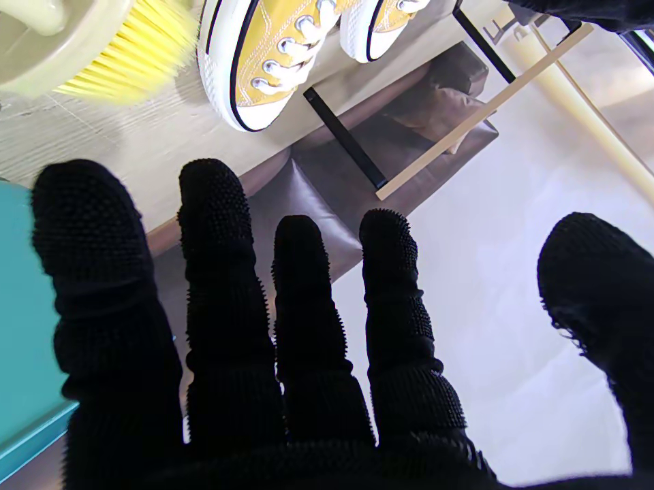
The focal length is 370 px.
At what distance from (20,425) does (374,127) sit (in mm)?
637

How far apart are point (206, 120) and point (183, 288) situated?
26.3 cm

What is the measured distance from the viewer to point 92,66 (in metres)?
0.172

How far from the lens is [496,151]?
2.516ft

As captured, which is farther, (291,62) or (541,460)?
(541,460)

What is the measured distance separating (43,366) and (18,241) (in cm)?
8.6

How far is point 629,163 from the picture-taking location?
861mm

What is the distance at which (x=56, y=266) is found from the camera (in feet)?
0.192

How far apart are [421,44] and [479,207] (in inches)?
11.93

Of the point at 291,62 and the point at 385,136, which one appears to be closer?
the point at 291,62

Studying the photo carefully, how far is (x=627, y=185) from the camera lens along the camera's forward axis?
2.747ft

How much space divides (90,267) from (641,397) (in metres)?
0.089

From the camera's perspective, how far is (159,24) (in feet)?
0.596

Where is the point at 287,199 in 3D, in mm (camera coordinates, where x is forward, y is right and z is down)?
(605, -65, -75)

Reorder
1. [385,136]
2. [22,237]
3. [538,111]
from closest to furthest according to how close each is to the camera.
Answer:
[22,237], [385,136], [538,111]

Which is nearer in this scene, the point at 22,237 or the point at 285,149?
the point at 22,237

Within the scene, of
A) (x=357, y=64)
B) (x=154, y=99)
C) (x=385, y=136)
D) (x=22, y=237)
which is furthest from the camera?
(x=385, y=136)

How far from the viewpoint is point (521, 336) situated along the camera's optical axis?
646 millimetres

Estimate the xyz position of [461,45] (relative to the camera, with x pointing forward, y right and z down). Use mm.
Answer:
(784, 276, -415)

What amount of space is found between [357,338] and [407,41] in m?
0.455

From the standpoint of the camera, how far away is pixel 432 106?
2.359 ft

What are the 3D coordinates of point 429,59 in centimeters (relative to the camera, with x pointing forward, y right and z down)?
(74.3, 20.0, -36.6)

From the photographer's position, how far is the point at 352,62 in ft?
1.568
